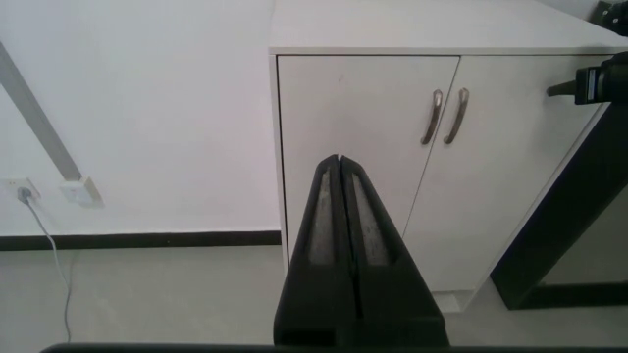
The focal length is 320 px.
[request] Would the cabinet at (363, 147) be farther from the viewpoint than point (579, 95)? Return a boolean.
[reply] True
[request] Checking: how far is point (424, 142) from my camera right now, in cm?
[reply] 45.1 centimeters
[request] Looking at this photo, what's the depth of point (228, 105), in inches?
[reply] 26.8 inches
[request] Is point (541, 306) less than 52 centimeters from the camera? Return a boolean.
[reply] False
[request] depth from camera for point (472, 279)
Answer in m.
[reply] 0.735 meters
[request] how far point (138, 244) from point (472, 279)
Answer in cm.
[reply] 90.7 centimeters
